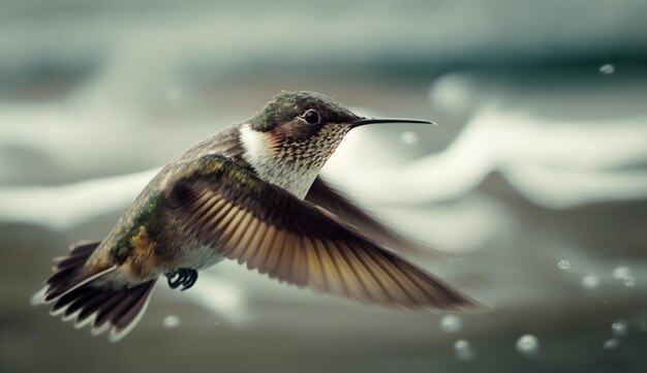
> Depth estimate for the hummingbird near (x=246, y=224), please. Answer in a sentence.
The hummingbird near (x=246, y=224) appears at a camera distance of 22.4 cm.
